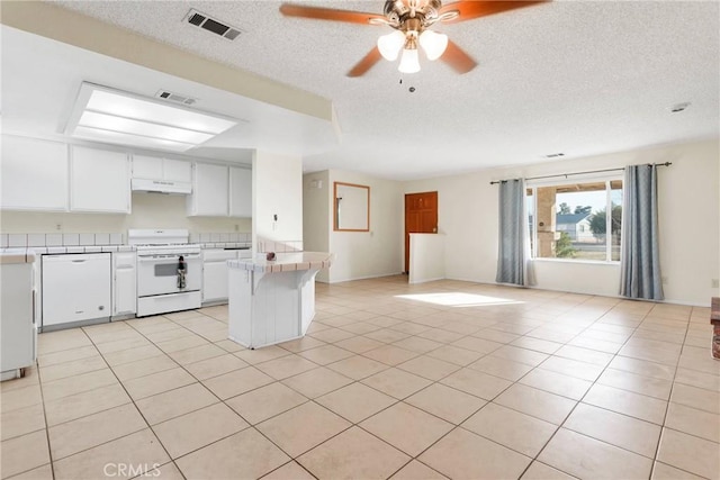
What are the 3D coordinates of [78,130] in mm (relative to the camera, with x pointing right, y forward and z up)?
(-2919, 3629, 1130)

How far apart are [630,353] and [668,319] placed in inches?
69.6

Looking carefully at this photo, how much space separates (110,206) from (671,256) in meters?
7.80

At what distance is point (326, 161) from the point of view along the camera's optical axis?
6293mm

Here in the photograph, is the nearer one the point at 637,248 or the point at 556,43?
the point at 556,43

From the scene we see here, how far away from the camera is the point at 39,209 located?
4.02 metres

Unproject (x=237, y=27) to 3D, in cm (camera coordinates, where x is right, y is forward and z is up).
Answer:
(-76, 219, 133)

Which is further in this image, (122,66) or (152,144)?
(152,144)

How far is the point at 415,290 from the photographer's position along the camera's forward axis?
6359 millimetres

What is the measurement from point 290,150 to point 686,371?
4.63 metres

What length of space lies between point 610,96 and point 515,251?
3782mm

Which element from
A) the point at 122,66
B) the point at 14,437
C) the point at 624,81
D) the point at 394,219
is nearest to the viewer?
the point at 14,437

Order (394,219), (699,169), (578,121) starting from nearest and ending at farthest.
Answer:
1. (578,121)
2. (699,169)
3. (394,219)

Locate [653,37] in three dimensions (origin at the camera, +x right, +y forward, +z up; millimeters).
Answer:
(1929, 2307, 1333)

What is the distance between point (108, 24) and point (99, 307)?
319 cm

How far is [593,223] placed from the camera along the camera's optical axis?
6.02 meters

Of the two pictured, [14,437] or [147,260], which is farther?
[147,260]

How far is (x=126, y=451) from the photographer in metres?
1.70

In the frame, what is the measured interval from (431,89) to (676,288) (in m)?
4.93

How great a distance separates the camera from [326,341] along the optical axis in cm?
339

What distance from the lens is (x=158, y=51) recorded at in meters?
2.41

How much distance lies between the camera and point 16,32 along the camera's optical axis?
1.94 meters

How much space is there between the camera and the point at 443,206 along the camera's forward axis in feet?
26.1
